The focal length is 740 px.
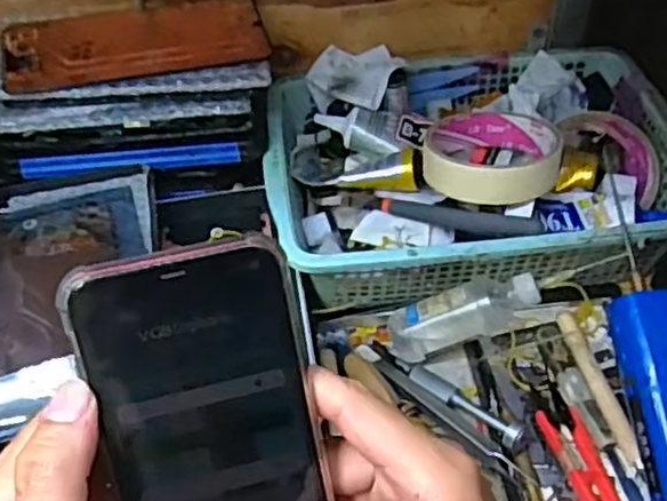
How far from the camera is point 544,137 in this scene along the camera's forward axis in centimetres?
48.3

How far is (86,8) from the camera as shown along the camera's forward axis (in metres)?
0.507

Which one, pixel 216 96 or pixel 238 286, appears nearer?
pixel 238 286

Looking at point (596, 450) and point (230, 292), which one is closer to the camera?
point (230, 292)

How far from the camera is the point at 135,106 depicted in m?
0.462

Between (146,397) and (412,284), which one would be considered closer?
(146,397)

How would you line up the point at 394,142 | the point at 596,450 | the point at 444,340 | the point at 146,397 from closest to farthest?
the point at 146,397
the point at 596,450
the point at 444,340
the point at 394,142

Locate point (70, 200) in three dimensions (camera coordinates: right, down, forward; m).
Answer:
(-0.165, -0.030, 0.472)

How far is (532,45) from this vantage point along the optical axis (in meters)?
0.556

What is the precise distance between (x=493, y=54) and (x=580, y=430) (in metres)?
0.282

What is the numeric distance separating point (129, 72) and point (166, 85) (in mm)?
25

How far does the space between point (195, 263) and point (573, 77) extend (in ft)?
1.329

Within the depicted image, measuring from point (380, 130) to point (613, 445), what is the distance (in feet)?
0.843

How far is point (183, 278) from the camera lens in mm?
251

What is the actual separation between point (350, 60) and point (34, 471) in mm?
394

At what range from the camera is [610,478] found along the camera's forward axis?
40.2 centimetres

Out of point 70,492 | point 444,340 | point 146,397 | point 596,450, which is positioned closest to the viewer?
point 70,492

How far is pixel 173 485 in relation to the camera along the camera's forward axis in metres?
0.260

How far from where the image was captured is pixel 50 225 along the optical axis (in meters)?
0.448

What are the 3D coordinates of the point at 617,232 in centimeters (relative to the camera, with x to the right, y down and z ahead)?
(16.7, -1.0, 44.0)

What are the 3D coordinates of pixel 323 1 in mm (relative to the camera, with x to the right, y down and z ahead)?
(-6, -164, 514)

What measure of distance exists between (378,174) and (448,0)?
13.1 cm

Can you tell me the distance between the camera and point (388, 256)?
437 millimetres
